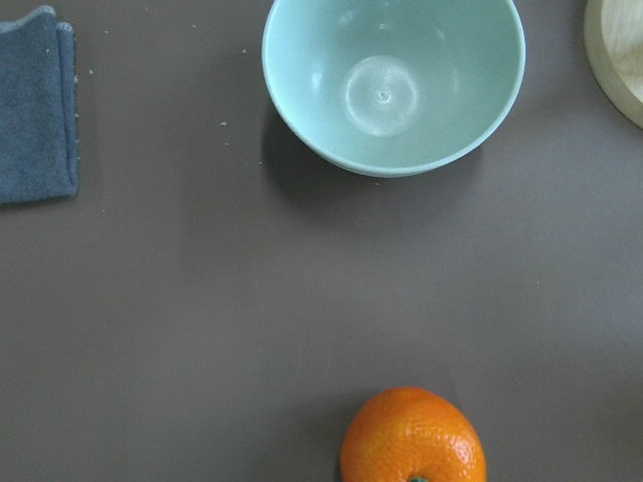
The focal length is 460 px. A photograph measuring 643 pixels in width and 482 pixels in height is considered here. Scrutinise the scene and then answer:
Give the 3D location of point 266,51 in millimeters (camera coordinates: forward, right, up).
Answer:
(243, -29, 98)

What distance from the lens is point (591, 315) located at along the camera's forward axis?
0.890ft

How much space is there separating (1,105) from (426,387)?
31.8cm

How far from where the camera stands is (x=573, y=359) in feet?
0.88

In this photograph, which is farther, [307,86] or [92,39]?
[92,39]

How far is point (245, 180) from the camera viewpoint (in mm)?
293

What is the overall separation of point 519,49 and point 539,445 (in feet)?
0.71

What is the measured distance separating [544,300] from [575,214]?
2.22 inches

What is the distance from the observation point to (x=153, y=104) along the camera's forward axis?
303 mm

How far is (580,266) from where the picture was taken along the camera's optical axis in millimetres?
276

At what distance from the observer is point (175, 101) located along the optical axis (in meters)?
0.30

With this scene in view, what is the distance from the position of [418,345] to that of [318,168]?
12.4 centimetres

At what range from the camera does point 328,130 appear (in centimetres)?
27.5

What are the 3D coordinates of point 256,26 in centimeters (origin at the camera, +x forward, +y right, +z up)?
(31.0, -4.4, 14.2)

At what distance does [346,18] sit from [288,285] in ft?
0.55

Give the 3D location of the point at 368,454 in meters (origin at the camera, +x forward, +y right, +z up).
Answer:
(0.216, 0.021, -0.100)

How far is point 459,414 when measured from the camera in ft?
0.77

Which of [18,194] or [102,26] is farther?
[102,26]

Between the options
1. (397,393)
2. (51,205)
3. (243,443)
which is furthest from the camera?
(51,205)

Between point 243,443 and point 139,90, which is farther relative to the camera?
point 139,90

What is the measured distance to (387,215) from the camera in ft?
0.94

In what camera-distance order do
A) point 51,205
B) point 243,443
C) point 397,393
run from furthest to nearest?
point 51,205, point 243,443, point 397,393
